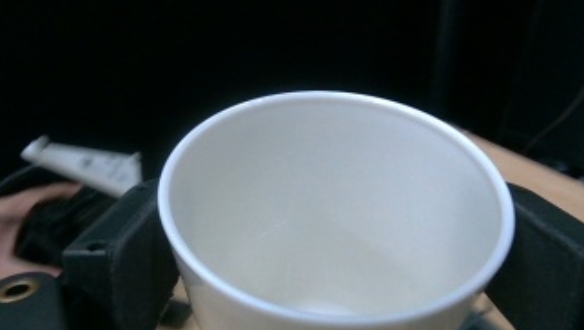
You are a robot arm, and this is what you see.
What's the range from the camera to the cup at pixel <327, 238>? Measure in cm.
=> Close to 12.3 cm.
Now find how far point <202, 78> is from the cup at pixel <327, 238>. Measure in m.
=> 0.825 m
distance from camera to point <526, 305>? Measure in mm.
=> It's 77 mm away.
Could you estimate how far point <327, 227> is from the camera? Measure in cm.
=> Depth: 12.1 cm.
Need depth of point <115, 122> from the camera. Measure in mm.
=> Looks like 794 mm.
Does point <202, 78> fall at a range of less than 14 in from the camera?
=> No.
